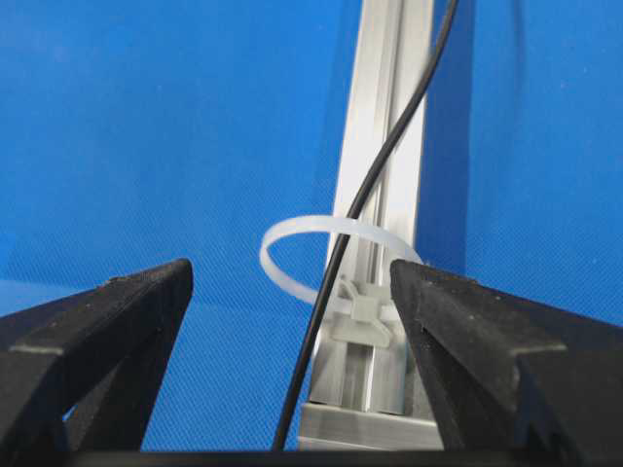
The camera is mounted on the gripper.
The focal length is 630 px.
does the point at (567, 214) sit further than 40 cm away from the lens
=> No
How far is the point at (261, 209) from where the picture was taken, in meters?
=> 0.249 m
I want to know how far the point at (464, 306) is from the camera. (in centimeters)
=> 10.7 cm
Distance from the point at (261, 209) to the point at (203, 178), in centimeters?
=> 2.8 cm
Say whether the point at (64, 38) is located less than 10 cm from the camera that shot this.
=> No
